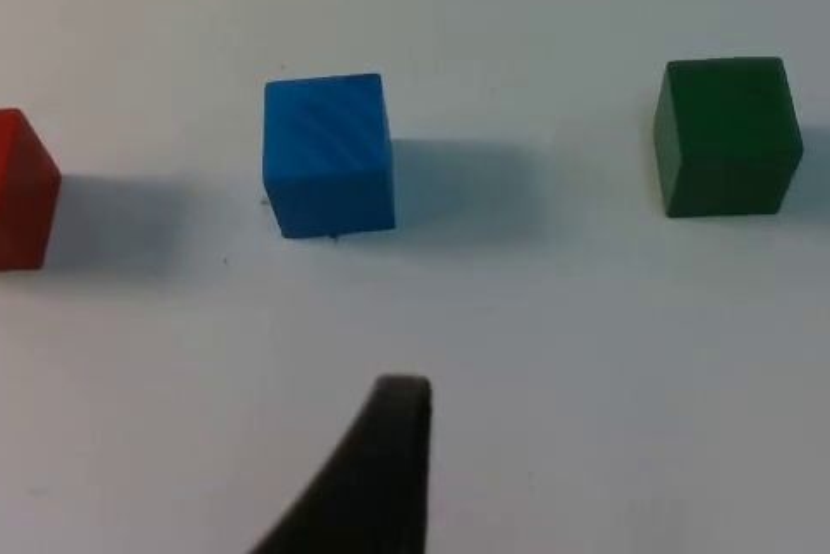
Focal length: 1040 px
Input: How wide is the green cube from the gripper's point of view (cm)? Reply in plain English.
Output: From the image, the width of the green cube is estimated at 6.4 centimeters.
